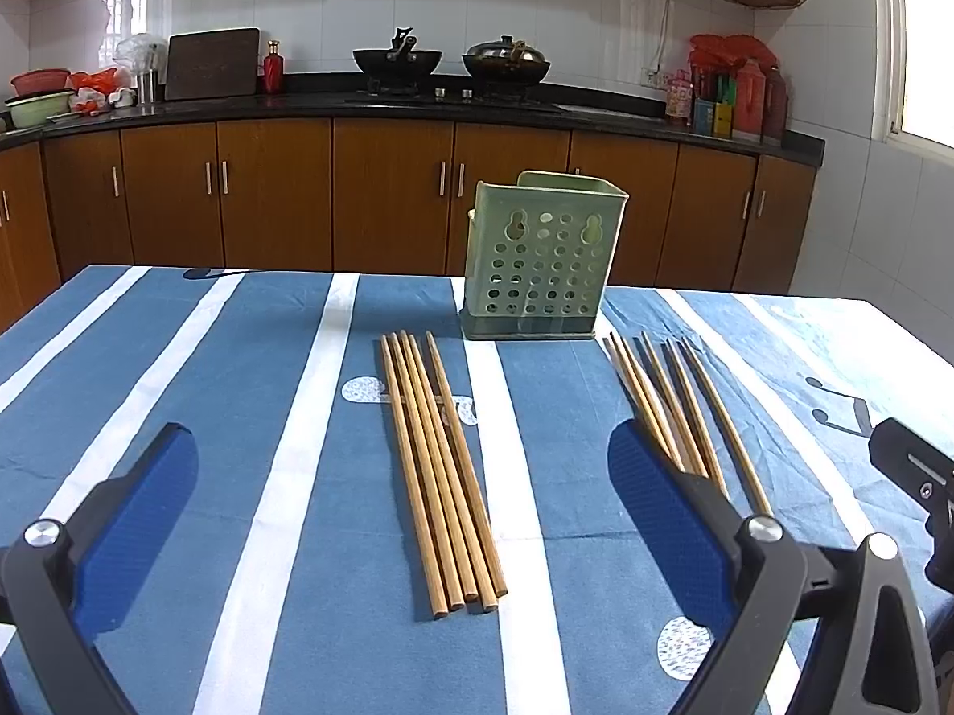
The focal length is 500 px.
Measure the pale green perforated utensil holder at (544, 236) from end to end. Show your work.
Actual size: about 15.8 cm
Endpoints: (537, 338), (551, 173)
Size in the image = sqrt((551 - 537)^2 + (338 - 173)^2) = 166 px
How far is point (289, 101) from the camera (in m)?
1.59
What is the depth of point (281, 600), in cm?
20.4
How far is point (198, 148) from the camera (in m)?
1.50
